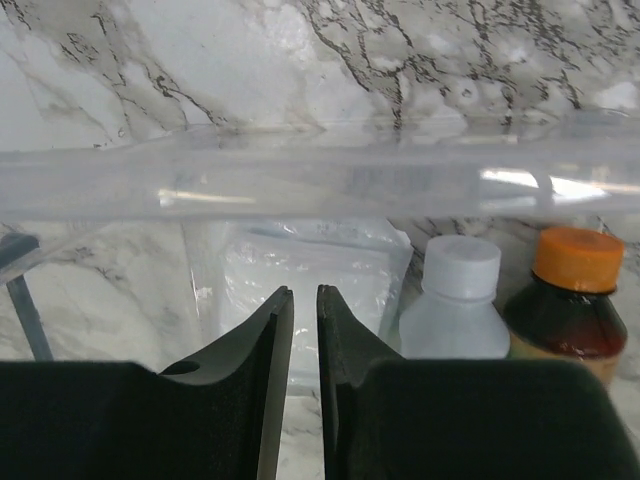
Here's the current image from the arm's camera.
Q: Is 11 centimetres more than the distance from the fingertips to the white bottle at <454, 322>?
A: yes
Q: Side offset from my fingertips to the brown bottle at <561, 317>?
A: right: 99 millimetres
